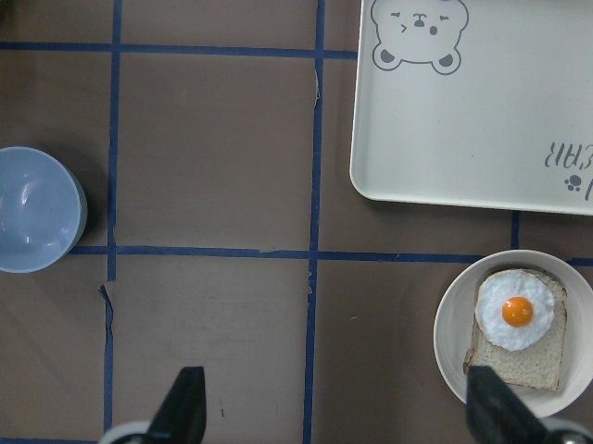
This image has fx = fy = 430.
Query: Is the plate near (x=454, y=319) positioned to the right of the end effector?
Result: yes
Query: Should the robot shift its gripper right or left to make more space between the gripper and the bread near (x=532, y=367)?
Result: left
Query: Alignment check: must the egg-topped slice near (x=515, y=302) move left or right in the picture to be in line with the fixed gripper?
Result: left
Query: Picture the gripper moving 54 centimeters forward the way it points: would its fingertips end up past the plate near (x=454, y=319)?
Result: yes
